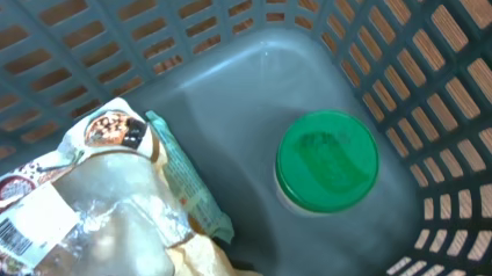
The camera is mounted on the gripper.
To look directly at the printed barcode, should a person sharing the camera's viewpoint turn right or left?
left
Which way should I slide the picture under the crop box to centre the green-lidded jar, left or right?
left
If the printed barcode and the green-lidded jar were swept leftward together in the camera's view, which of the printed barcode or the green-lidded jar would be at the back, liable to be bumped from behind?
the green-lidded jar
